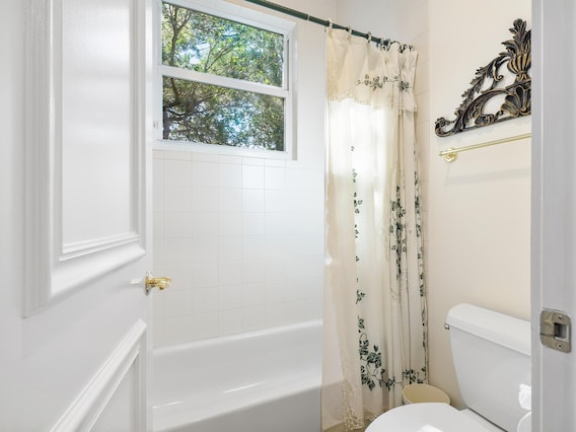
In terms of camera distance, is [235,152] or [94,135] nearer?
[94,135]

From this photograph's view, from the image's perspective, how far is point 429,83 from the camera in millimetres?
1521

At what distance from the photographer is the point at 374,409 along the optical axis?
57.1 inches

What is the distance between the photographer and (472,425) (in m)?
1.01

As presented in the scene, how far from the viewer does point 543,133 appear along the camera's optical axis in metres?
0.41

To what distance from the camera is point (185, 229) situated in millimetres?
1761

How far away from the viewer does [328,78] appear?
4.68 ft

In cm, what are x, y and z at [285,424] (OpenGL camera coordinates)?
(-1, -96, -139)

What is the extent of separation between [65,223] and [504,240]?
1.41 meters

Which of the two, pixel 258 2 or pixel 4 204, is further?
pixel 258 2

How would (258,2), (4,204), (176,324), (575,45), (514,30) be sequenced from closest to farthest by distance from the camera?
(4,204) < (575,45) < (514,30) < (258,2) < (176,324)

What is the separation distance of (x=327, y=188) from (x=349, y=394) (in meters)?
0.99

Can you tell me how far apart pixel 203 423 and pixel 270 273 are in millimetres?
893

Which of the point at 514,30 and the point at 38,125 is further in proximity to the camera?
the point at 514,30

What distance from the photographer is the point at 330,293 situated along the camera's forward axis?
1.42m

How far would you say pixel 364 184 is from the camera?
1.47 metres

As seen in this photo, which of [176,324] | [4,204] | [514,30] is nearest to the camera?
[4,204]

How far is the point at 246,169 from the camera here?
189cm

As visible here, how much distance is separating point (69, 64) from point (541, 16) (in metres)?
0.62

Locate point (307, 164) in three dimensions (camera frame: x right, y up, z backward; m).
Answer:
(0.14, 0.35, -2.07)

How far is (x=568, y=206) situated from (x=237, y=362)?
1.83 m

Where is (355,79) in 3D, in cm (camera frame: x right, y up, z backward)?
(34, 67, -148)

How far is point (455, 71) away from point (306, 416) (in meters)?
1.76
